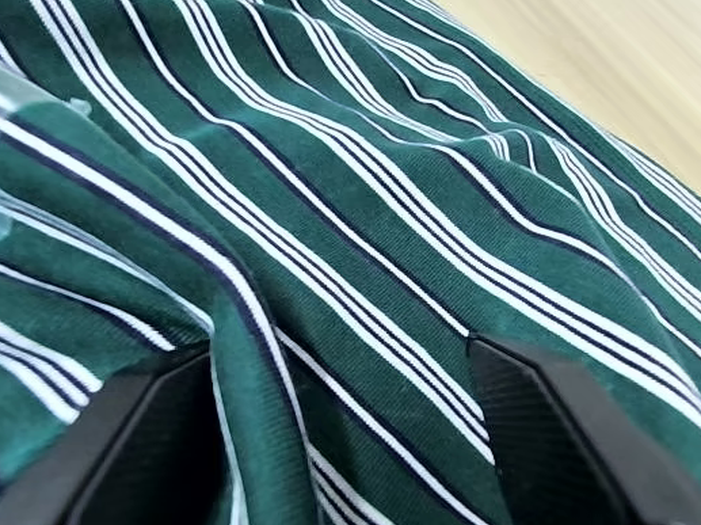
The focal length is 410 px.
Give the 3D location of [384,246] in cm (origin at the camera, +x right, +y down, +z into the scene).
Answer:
(0.9, -0.4, 10.6)

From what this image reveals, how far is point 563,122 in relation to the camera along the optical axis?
0.555ft

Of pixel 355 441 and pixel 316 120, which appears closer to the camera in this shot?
pixel 355 441

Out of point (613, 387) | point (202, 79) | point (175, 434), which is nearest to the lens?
point (175, 434)

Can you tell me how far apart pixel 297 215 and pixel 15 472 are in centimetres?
7.7

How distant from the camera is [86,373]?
0.086 m

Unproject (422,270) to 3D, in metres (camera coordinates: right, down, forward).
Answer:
(0.018, 0.002, 0.105)

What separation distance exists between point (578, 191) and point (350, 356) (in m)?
0.102

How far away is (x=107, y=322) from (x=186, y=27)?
9.8 cm

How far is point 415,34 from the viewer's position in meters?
0.182

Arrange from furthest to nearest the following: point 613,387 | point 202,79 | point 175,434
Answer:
point 202,79, point 613,387, point 175,434

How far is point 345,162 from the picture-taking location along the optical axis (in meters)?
0.115

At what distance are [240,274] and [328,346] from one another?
0.083 feet

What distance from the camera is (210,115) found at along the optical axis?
130 millimetres

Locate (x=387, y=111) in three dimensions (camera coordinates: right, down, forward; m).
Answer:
(0.013, -0.054, 0.153)

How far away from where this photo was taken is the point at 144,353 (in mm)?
88

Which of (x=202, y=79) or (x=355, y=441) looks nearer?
(x=355, y=441)

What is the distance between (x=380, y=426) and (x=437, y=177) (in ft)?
0.224

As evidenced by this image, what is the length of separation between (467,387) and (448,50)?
0.145 m

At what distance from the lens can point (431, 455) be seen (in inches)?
3.39

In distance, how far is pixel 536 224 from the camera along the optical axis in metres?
0.115

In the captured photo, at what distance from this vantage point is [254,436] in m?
0.075
